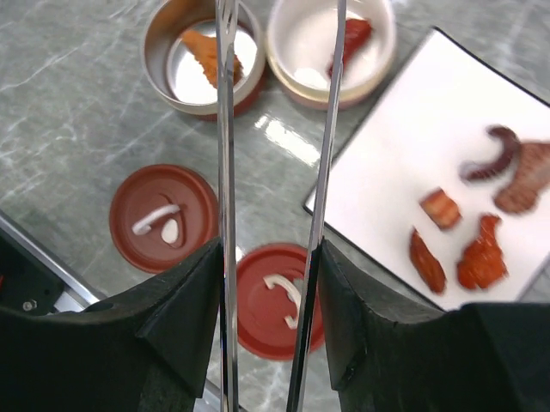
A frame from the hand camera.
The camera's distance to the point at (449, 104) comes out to 12.7 inches.
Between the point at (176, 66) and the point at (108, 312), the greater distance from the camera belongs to the point at (176, 66).
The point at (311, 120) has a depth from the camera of 13.8 inches.
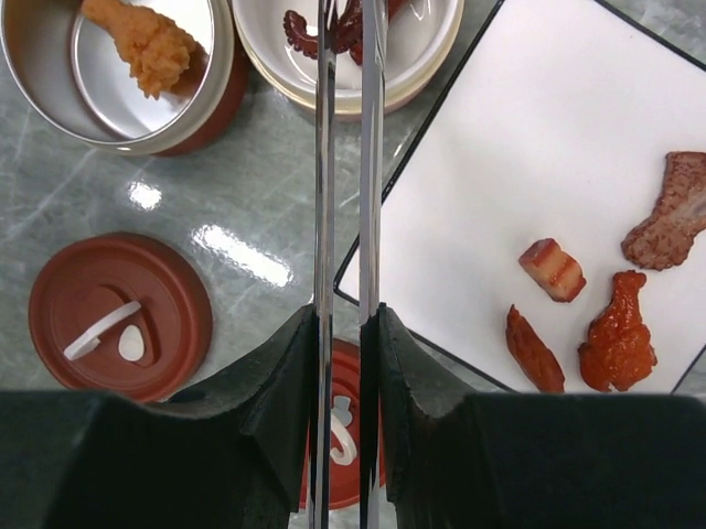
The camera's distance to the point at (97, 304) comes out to 10.8 inches.
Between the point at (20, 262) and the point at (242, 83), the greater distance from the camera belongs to the point at (20, 262).
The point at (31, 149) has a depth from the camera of 11.0 inches.
